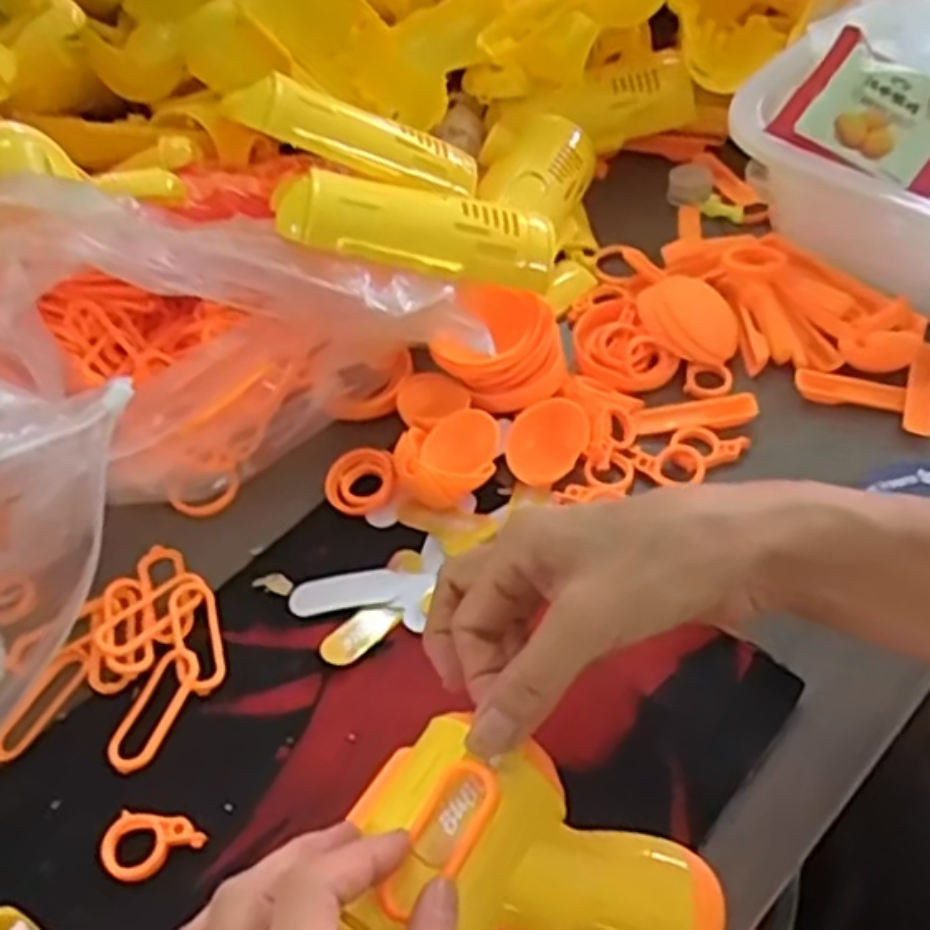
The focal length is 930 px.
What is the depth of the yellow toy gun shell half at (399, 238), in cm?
43.0
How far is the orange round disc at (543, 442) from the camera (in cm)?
45.2
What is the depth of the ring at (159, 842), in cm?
35.9
